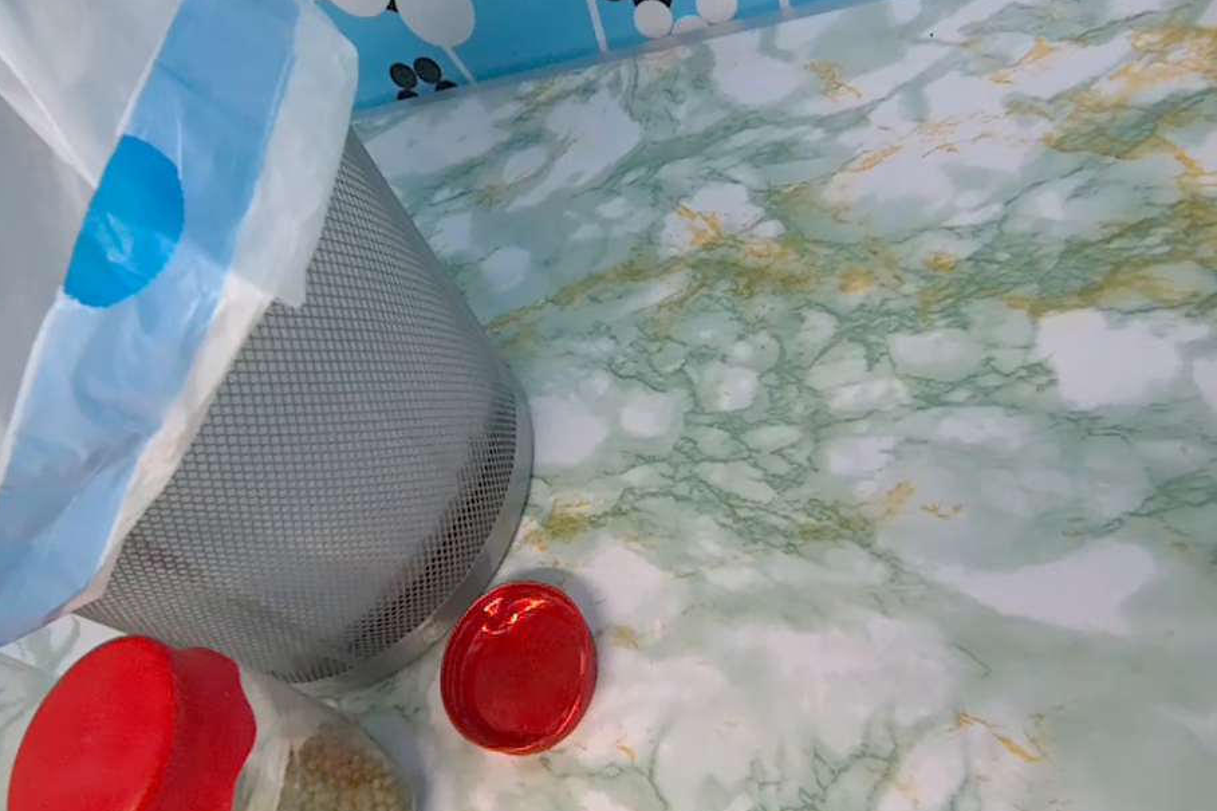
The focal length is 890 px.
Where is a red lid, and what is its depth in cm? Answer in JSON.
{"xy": [138, 737], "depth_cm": 26.0}
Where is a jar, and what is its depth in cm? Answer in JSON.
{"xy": [201, 794], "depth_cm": 26.2}
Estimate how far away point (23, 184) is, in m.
0.194
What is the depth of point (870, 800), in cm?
29.2
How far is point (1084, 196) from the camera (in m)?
0.372
